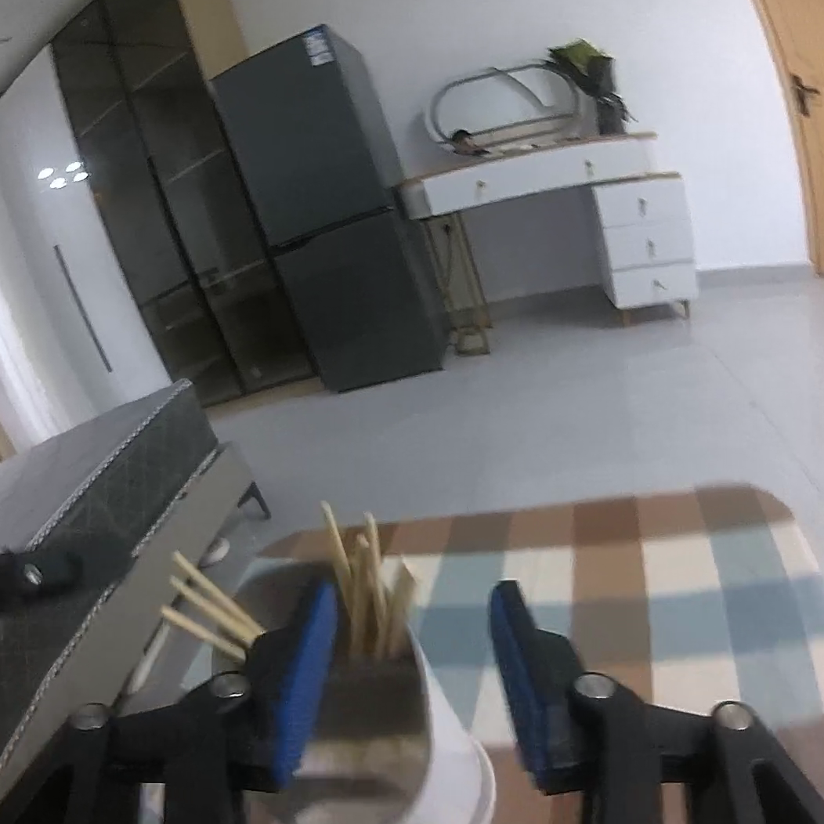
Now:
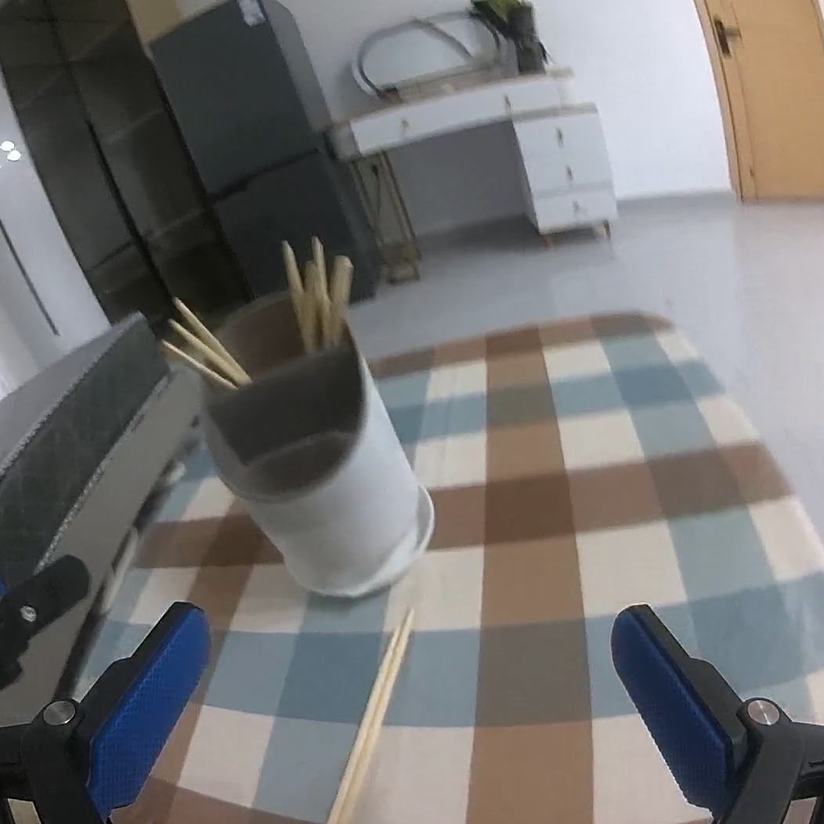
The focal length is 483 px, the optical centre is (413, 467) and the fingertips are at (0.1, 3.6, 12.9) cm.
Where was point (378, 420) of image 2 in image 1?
[442, 723]
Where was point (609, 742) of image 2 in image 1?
out of view
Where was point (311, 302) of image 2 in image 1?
[360, 590]
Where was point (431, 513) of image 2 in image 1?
[495, 787]
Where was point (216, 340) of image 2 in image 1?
[233, 603]
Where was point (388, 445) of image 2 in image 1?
[450, 743]
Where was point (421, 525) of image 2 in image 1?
[480, 808]
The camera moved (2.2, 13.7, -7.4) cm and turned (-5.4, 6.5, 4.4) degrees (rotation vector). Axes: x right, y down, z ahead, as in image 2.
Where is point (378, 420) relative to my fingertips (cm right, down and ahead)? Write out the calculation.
Match in image 1: (442, 723)
Lens distortion: too large to triangulate
Depth by eye ~ 27.8 cm
Right of the camera = (x - centre x) * depth / focal length = (378 - 413) * 27.8 / 483 = -2.0 cm
Down from the camera = (y - centre y) * depth / focal length = (420 - 467) * 27.8 / 483 = -2.7 cm
Offset = (right, down, depth) - fingertips = (-2.0, -2.7, 27.8) - (0.1, 3.6, 12.9) = (-2.1, -6.3, 14.9) cm
Between the fingers? no
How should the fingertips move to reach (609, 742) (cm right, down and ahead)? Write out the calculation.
Match in image 1: out of view, so can't triangulate
Depth by eye ~ 20.2 cm
Right of the camera ~ 9.9 cm
Down from the camera ~ 13.9 cm
Offset = (right, down, depth) - fingertips = (9.9, 13.9, 20.2) - (0.1, 3.6, 12.9) = (9.8, 10.3, 7.3) cm
Between the fingers? no
